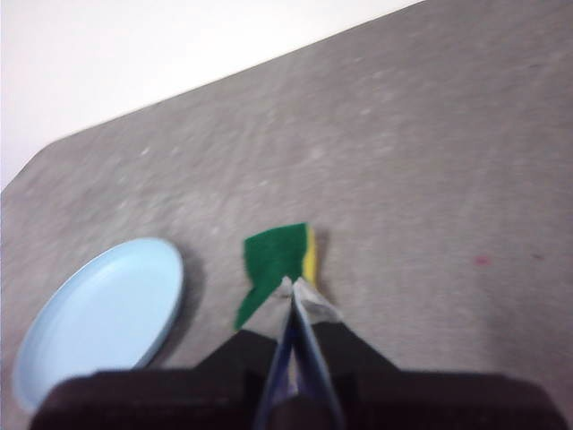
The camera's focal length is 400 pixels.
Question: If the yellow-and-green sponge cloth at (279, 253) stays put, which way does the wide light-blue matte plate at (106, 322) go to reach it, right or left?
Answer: Right.

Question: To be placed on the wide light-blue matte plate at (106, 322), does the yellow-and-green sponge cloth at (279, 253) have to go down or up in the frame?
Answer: Down.

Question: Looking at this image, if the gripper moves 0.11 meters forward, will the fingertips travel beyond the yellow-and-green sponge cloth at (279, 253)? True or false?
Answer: False.

